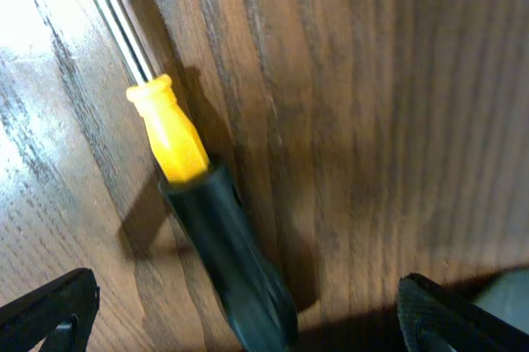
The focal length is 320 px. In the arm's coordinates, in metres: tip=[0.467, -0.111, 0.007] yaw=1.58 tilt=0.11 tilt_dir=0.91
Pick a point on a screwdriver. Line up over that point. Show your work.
Screwdriver: at (216, 244)
Spot straight below the gripper: (246, 289)
Gap right in the picture ≈ -0.008 m
Gap up in the picture ≈ 0.017 m
Picture right, in the arm's axes = (cos(yaw), sin(yaw)) = (cos(1.58), sin(1.58)) = (-0.009, 1.000)
Picture up, in the arm's axes = (-sin(yaw), cos(yaw)) = (-1.000, -0.009)
Move = gap right × picture right + gap up × picture up = -0.008 × (-0.009, 1.000) + 0.017 × (-1.000, -0.009) = (-0.017, -0.008) m
New position = tip + move = (0.467, -0.111) + (-0.017, -0.008) = (0.450, -0.119) m
Length of the move = √((-0.017)² + (-0.008)²) = 0.019 m
Already lined up (within 0.02 m)? 0.019 < 0.02, so yes
